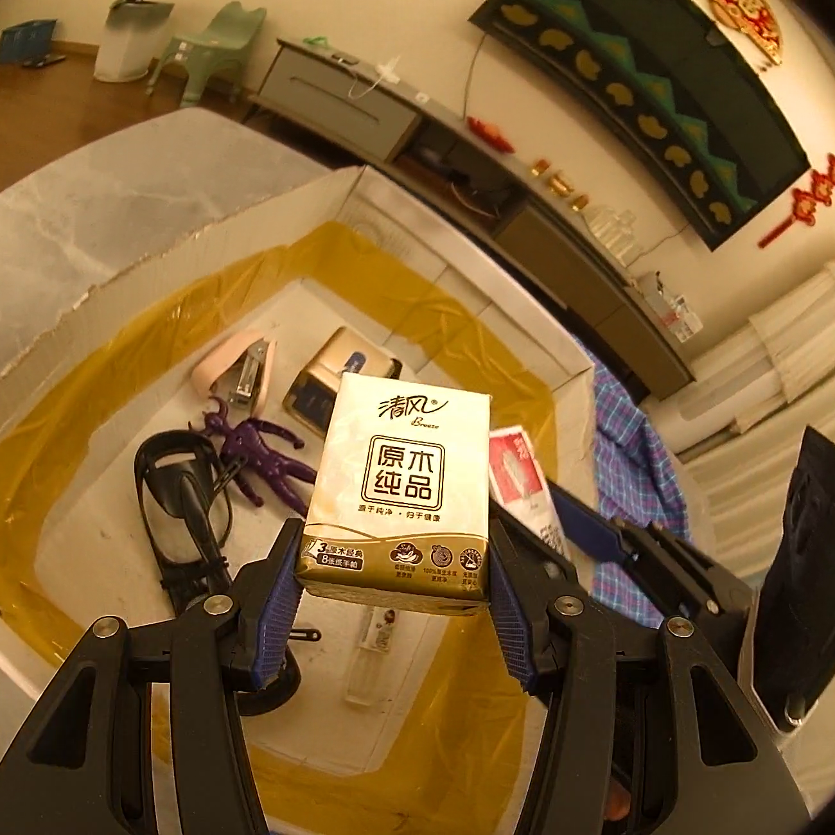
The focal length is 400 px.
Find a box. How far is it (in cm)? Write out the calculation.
Location: (396, 523)
Opposite edges: (316, 482), (487, 508)
Size in pixels = sqrt((487 - 316)**2 + (508 - 482)**2) = 173 px
True size ~ 4.9 cm
Distance from the camera = focal length * true size / size in pixels = 400 * 4.9 / 173 = 11.3 cm
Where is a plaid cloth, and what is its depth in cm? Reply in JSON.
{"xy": [636, 480], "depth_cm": 48.9}
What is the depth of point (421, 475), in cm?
11.2
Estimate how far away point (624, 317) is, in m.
1.384
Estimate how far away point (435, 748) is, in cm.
14.7
